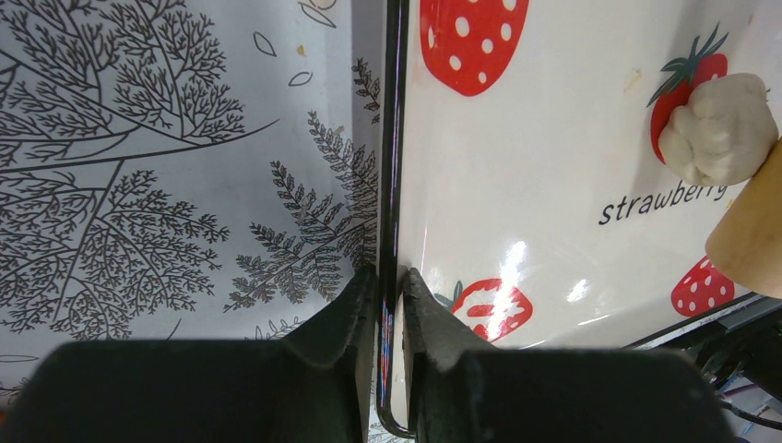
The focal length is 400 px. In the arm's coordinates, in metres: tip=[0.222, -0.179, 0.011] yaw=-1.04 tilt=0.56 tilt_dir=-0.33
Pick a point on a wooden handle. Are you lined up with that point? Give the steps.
Wooden handle: at (745, 239)
Spot straight below the gripper: (387, 275)
Gap right in the image: about 0.139 m
Gap up in the image: about 0.006 m
Image right, in the arm's axes = (cos(yaw), sin(yaw)) = (cos(-1.04), sin(-1.04)) = (0.506, -0.862)
Image up, in the arm's axes = (-sin(yaw), cos(yaw)) = (0.862, 0.506)
Move = gap right * image right + gap up * image up = 0.139 * (0.506, -0.862) + 0.006 * (0.862, 0.506) = (0.076, -0.117) m
Goal = tip + move = (0.222, -0.179) + (0.076, -0.117) = (0.298, -0.296) m
Length of the move = sqrt(0.076^2 + (-0.117)^2) = 0.140 m
Lined up (within 0.02 m)? 0.140 >= 0.02, so no
